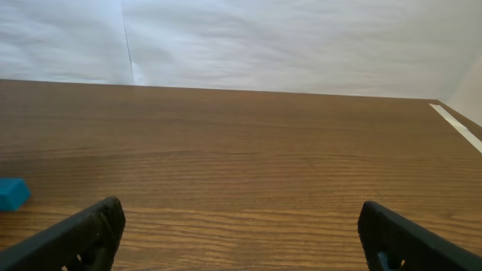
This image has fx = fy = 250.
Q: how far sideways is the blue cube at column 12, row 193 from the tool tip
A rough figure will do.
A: Around 27 centimetres to the left.
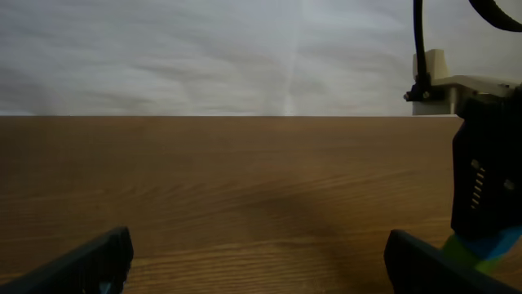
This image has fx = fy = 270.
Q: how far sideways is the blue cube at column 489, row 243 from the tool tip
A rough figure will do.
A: Around 18 centimetres to the right.
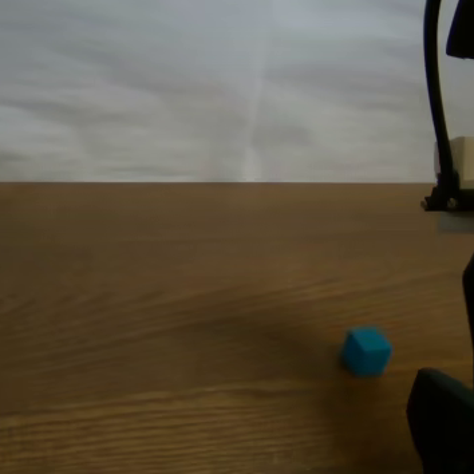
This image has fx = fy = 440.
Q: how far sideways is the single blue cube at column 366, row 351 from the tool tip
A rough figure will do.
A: Around 12 centimetres to the right.
